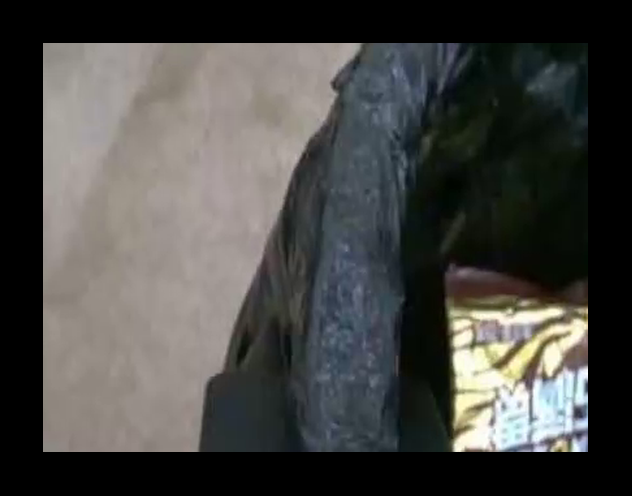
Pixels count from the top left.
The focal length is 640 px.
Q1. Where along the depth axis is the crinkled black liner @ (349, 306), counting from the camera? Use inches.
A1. 4.1 inches

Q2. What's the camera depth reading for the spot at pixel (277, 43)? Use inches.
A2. 29.3 inches

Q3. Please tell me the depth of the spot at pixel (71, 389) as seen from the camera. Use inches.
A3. 18.7 inches

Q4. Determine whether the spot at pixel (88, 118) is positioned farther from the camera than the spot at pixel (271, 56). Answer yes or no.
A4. no

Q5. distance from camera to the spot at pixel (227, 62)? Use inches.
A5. 27.9 inches

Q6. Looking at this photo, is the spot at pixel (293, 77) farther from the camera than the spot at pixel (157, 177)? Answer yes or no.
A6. yes

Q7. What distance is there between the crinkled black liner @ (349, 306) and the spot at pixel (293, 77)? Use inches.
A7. 25.0 inches

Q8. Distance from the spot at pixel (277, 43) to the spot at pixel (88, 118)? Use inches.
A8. 9.1 inches

